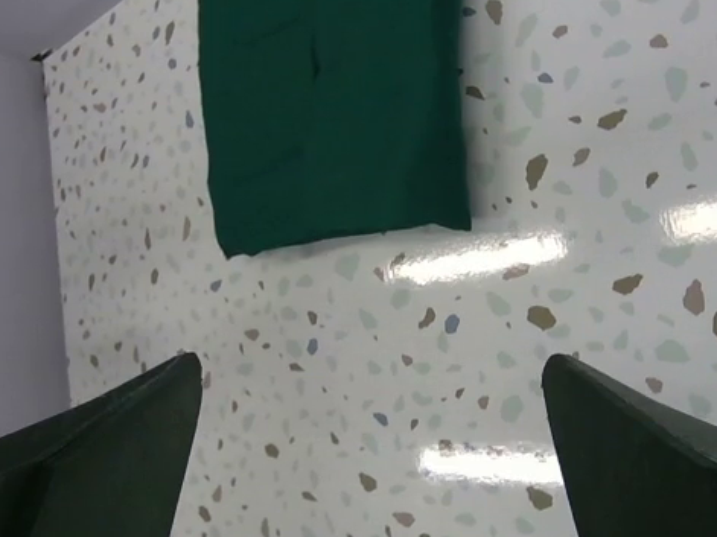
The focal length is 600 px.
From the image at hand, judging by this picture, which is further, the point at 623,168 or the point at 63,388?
the point at 63,388

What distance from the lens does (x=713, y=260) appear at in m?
0.349

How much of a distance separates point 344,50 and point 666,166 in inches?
9.25

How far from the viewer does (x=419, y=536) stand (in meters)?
0.471

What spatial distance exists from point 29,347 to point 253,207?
0.518 meters

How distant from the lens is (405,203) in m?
0.415

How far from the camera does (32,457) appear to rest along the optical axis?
0.084m

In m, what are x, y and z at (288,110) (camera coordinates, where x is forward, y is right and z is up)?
(0.506, -0.058, 0.131)

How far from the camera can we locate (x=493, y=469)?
433 millimetres

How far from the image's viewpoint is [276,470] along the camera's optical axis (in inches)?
22.56

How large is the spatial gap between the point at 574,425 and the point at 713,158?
296mm

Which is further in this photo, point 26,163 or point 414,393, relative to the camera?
point 26,163

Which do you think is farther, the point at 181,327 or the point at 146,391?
the point at 181,327

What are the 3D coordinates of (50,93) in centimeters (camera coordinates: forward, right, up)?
(85.6, -42.9, 24.4)

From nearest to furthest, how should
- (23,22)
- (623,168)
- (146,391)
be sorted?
(146,391)
(623,168)
(23,22)

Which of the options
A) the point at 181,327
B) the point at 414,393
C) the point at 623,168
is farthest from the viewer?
the point at 181,327

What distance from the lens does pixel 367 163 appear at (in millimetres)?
430

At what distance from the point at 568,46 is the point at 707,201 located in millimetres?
140

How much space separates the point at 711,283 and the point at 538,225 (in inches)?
4.54

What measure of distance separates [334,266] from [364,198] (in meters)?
0.115

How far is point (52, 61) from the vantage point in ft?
2.807

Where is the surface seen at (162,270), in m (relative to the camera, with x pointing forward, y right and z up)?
(0.688, -0.223, -0.002)

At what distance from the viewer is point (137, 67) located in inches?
28.42
